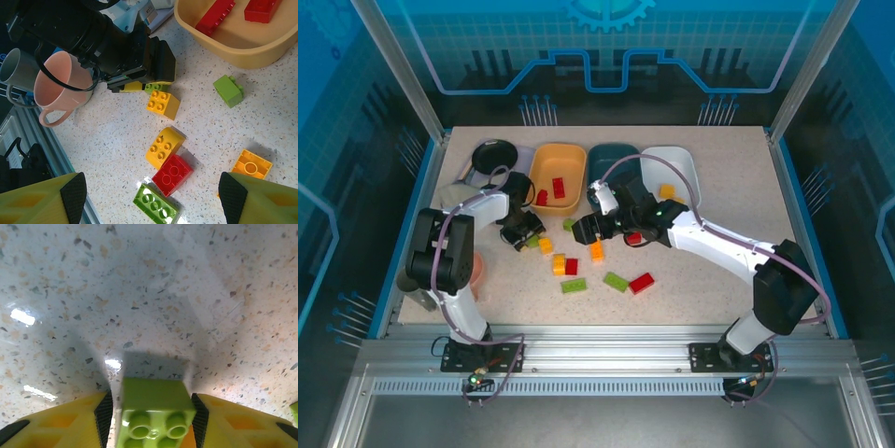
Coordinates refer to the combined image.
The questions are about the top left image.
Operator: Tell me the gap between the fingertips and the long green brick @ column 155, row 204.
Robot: Around 18.8 cm
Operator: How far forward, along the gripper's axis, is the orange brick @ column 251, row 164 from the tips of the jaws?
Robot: Around 8.7 cm
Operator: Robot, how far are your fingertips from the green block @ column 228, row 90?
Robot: Around 17.3 cm
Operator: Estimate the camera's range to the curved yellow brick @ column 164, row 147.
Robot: Around 25.6 cm
